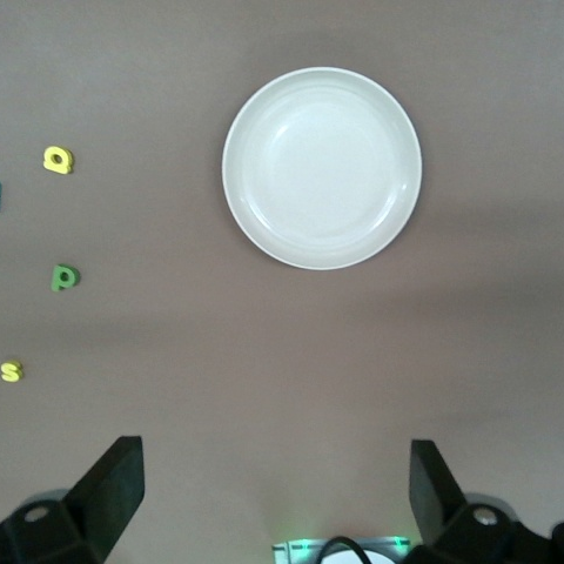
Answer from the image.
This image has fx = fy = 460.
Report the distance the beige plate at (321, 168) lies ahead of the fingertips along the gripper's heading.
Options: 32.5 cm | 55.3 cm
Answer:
32.5 cm
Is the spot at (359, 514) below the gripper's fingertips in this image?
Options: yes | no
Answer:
yes
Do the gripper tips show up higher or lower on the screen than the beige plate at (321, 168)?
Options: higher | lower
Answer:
lower
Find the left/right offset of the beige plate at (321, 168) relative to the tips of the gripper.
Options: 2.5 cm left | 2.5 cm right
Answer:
2.5 cm right
